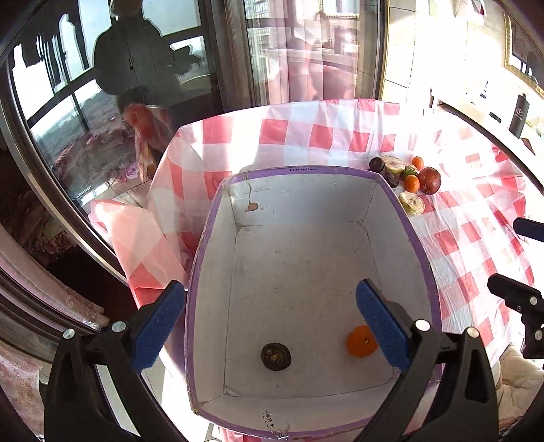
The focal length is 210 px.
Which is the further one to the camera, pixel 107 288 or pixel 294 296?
pixel 107 288

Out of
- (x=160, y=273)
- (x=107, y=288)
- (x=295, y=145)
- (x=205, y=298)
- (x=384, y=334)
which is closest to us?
(x=384, y=334)

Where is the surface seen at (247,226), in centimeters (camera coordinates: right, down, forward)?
(-4.3, 0.5, 38.2)

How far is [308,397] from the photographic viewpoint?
0.663 feet

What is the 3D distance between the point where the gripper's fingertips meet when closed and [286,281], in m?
0.20

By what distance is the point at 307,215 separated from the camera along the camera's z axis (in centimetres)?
36.9

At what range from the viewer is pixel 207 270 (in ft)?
0.78

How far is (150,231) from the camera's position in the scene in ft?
0.59

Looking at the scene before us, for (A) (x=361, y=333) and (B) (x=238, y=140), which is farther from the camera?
(B) (x=238, y=140)

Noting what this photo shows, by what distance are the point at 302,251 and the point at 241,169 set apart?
0.21 metres

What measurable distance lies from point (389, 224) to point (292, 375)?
0.828ft

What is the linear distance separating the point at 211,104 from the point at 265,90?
209 mm

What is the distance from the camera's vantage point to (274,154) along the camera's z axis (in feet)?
1.41

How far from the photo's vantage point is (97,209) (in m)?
0.16

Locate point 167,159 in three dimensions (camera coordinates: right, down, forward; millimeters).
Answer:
(-147, -92, 264)

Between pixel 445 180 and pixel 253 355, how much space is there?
2.140 feet

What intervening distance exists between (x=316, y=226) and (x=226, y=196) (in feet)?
0.56

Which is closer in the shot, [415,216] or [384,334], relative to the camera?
[384,334]

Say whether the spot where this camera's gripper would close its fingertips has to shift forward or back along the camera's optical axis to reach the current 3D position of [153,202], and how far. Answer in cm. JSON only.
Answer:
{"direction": "forward", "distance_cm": 7.2}

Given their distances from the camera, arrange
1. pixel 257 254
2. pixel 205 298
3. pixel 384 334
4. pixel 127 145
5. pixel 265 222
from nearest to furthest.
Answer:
1. pixel 384 334
2. pixel 205 298
3. pixel 257 254
4. pixel 265 222
5. pixel 127 145

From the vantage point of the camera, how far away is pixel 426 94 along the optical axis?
0.54 meters

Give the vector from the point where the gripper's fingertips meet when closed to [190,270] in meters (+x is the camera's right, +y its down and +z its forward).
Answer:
(-0.097, 0.021, 0.105)

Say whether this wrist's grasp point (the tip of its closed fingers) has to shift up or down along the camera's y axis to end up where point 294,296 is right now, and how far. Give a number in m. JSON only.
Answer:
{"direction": "down", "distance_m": 0.073}

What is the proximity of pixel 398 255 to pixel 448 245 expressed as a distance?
0.21 meters

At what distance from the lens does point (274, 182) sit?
0.32 meters

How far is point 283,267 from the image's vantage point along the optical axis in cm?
33.1

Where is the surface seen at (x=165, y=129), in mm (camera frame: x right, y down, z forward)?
(-317, -284, 529)
